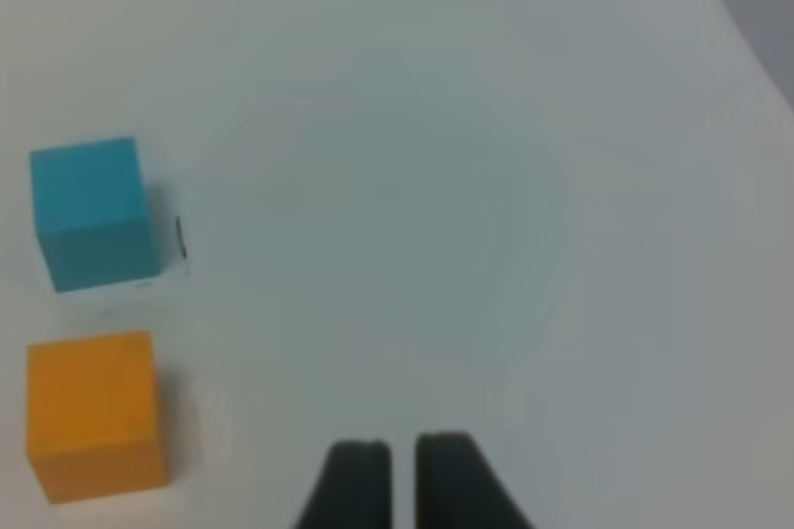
<question>Tearing strips off a print of this image starting at its top, which of the orange cube at (x=94, y=441) or the matte blue cube at (x=90, y=206) is torn away first?</question>
<answer>the matte blue cube</answer>
<question>To group a napkin with the orange cube at (x=94, y=441), which side of the photo, left or right, should it be placed on?</question>
<answer>left</answer>
